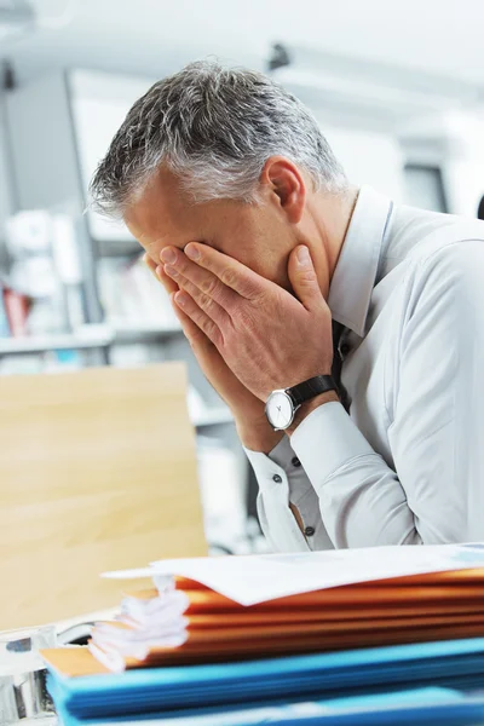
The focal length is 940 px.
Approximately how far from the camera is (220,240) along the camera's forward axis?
39.2 inches

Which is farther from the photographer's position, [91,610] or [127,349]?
[127,349]

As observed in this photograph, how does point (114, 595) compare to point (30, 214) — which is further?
point (30, 214)

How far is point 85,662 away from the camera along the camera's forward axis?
1.29ft

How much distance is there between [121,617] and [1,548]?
2.17 ft

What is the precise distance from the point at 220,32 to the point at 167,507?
4159 mm

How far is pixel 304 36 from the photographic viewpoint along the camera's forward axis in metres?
5.14

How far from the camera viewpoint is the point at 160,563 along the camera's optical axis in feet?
1.37

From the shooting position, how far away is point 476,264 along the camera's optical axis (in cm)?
90

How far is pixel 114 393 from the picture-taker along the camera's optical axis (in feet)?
4.02

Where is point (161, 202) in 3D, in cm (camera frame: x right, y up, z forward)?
(-8, 17, 98)

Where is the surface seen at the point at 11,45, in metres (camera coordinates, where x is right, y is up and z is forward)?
(-1.08, 1.49, 4.41)

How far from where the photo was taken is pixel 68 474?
1130 millimetres

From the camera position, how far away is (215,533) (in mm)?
3996

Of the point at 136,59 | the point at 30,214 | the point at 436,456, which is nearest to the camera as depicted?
the point at 436,456

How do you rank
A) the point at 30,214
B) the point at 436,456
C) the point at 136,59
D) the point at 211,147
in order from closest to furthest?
1. the point at 436,456
2. the point at 211,147
3. the point at 30,214
4. the point at 136,59

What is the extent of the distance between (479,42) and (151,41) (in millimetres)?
2106

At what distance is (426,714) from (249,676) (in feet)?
0.21

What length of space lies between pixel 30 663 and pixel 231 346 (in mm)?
562

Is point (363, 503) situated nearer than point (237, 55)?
Yes

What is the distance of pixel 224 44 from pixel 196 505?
4.28 metres

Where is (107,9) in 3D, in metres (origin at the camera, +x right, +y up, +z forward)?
(-0.63, 1.65, 4.36)

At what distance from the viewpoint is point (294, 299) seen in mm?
1013
